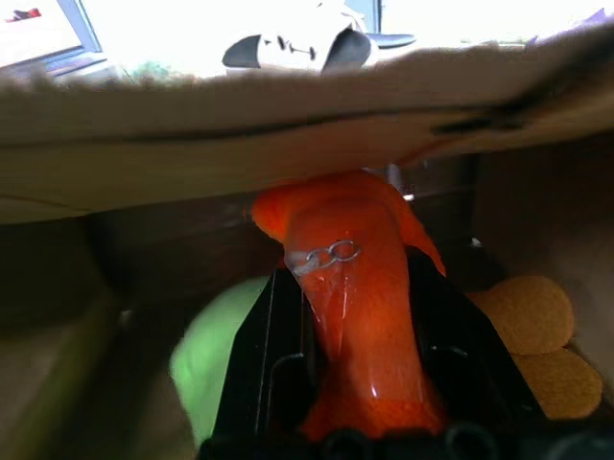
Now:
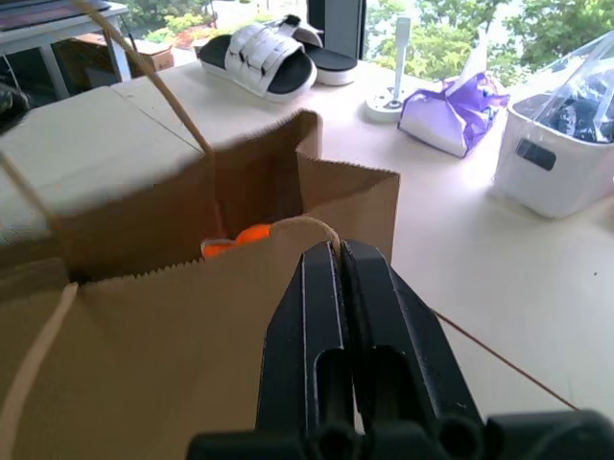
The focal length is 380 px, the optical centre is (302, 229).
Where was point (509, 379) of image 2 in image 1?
out of view
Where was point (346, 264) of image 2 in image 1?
on the gripper
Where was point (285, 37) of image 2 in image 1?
[333, 10]
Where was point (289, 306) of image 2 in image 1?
on the gripper
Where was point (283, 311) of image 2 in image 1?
on the gripper
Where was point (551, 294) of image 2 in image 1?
out of view
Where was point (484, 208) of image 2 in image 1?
out of view
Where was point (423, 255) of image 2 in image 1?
out of view
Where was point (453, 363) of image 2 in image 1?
on the gripper
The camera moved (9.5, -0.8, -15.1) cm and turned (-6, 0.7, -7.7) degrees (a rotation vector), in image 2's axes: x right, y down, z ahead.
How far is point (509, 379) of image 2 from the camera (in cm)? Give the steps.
In image 1: out of view, so can't triangulate
Depth: about 25.3 cm
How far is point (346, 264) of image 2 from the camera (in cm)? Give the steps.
In image 1: it moves with the camera, so can't triangulate
Depth: about 8.2 cm
